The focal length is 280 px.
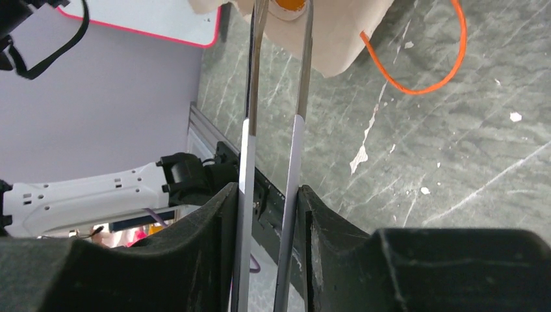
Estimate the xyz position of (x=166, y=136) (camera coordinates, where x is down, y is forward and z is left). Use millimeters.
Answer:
(-48, 762, 309)

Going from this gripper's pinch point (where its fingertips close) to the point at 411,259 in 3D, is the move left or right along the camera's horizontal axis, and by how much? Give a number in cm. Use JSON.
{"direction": "right", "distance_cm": 2.1}

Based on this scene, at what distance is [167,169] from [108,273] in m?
0.449

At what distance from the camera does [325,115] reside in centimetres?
36.9

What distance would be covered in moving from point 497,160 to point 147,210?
1.475 ft

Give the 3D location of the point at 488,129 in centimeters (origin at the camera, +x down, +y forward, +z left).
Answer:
(-2.0, 22.5, -16.8)

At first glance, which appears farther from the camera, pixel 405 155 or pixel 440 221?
pixel 405 155

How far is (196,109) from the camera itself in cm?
73.1

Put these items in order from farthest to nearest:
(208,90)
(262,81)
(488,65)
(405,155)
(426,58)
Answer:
(208,90), (262,81), (405,155), (426,58), (488,65)

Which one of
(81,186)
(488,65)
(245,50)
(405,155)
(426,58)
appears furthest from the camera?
(245,50)

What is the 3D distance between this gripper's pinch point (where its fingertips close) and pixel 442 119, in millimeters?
191

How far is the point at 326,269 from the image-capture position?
6.1 centimetres

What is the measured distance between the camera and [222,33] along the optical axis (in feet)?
1.911

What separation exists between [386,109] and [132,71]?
58.2cm

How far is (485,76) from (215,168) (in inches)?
16.63

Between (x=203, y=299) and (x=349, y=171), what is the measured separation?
0.945ft

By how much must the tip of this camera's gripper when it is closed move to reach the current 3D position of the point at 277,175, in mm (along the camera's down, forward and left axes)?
(16, 316, -1)

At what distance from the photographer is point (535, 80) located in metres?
0.200

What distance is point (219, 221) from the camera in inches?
3.89

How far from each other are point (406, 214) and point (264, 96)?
29.3 centimetres

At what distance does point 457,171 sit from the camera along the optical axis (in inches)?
9.73

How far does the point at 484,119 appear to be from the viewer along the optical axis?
0.227 metres

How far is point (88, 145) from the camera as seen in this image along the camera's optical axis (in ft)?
2.158

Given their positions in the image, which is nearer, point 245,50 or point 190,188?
point 190,188

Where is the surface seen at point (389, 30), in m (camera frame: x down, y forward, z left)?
(-0.127, 0.287, -0.112)

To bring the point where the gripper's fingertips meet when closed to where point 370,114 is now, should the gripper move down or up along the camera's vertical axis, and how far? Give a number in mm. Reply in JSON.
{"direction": "up", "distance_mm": 64}

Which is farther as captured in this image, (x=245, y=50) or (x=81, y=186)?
(x=245, y=50)
